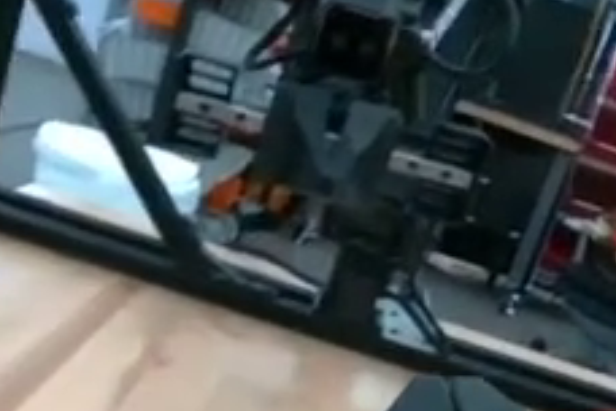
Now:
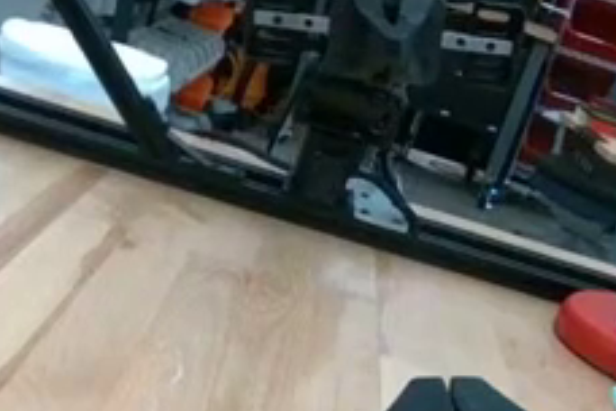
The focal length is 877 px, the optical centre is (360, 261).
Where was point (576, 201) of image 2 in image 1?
[598, 309]
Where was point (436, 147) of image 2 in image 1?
[458, 250]
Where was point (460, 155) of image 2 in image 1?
[483, 259]
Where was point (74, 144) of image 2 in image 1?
[111, 258]
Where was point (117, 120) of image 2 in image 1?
[153, 234]
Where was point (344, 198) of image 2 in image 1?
[374, 318]
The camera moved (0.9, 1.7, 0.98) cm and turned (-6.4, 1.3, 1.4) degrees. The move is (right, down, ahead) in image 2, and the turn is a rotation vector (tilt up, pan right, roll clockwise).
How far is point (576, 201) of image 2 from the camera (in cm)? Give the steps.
In image 1: (598, 309)
Lens distortion: small
With the camera's turn undone = (598, 309) rotated by (6.4, -1.3, -1.4) degrees = (577, 205)
Parallax in y = 205 - 201 = 4 px, too small to triangulate
Depth: about 358.8 cm
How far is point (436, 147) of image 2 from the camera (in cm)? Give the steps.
In image 1: (458, 250)
Lens distortion: small
With the camera's turn undone = (458, 250) rotated by (6.4, -1.3, -1.4) degrees = (437, 149)
Parallax in y = 149 - 147 = 2 px, too small to triangulate
Depth: about 421.8 cm
